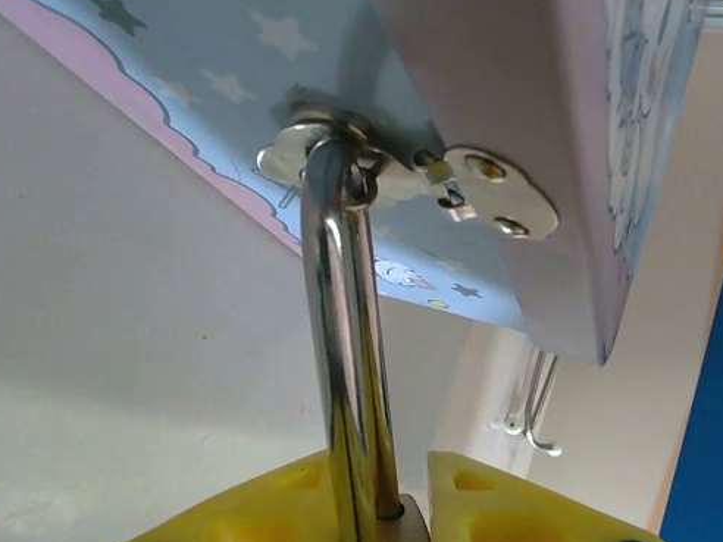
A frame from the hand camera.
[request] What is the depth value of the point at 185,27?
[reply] The camera is 6.3 centimeters from the point at 185,27.
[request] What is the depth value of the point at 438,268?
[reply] The camera is 11.2 centimeters from the point at 438,268.
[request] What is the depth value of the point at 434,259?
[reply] The camera is 10.7 centimeters from the point at 434,259.
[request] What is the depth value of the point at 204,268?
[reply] The camera is 12.1 centimeters from the point at 204,268.
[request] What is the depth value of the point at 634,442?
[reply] The camera is 58.6 centimeters from the point at 634,442.
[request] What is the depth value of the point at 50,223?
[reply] The camera is 9.0 centimeters from the point at 50,223.
